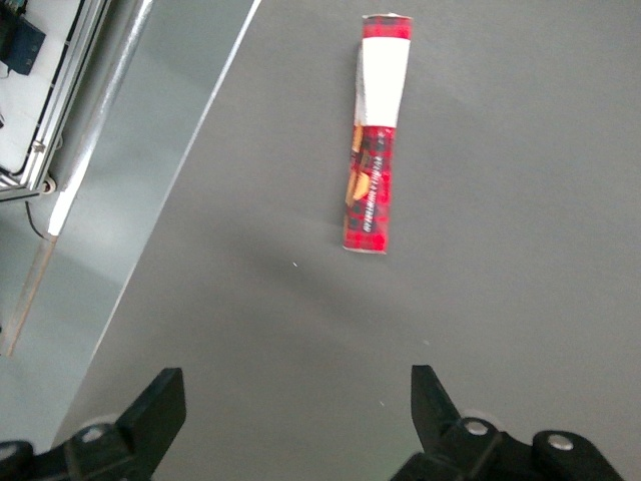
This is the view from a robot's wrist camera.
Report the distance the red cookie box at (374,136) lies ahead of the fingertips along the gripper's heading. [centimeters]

20.8 cm.

